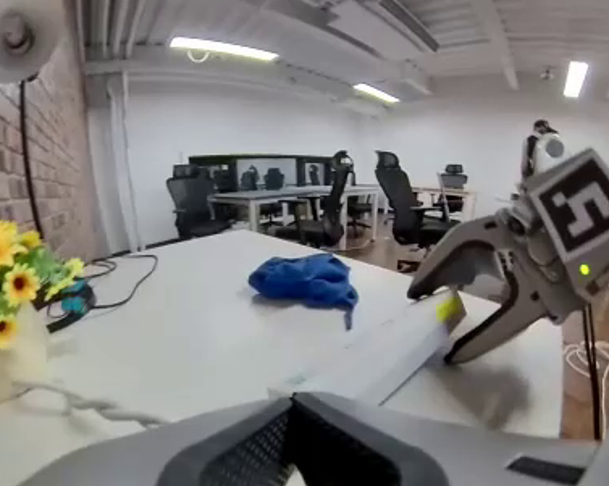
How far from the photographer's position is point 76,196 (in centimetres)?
116.4

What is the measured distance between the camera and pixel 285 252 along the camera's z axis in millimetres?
526

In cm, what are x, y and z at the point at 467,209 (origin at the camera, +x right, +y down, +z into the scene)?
(257.6, -58.7, 353.5)

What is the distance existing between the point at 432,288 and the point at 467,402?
11.2 centimetres

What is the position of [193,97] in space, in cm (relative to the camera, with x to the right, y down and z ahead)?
(-162.3, -223.0, 324.3)

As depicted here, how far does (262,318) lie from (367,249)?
2.97 metres

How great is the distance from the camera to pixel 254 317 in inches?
10.89

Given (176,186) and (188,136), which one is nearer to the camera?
(176,186)

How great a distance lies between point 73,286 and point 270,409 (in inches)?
9.36

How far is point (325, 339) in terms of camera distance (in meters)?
0.23

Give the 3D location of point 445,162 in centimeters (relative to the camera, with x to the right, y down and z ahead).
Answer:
(262.7, -156.1, 425.2)

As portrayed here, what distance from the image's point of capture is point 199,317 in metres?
0.28

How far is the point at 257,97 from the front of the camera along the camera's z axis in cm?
390.8

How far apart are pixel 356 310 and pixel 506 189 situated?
15.565ft

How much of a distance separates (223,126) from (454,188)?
377.7cm

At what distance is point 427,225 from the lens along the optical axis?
191.4cm

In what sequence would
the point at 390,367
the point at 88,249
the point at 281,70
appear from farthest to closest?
the point at 281,70 > the point at 88,249 > the point at 390,367

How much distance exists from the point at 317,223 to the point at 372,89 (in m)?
3.83

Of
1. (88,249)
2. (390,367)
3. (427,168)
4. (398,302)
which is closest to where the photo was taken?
(390,367)

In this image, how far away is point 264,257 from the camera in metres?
0.50

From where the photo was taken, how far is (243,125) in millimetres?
3846

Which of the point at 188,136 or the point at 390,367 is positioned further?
the point at 188,136

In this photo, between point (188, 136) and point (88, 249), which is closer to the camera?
point (88, 249)
